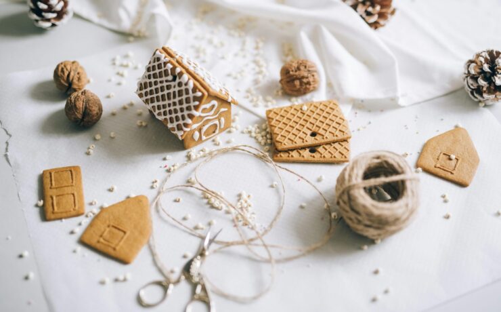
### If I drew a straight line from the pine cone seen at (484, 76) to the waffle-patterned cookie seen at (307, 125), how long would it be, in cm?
19.0 centimetres.

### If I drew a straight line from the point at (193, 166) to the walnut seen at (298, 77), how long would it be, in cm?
14.8 centimetres.

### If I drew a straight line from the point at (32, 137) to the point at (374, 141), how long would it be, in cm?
34.5 centimetres.

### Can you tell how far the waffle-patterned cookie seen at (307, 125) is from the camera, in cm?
68.5 centimetres.

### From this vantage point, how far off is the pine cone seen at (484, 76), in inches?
27.5 inches.

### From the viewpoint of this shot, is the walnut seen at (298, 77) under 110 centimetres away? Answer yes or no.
Yes.

